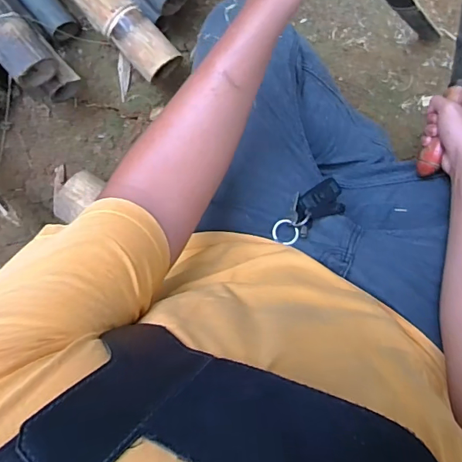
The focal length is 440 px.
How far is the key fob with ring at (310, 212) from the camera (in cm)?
57.1
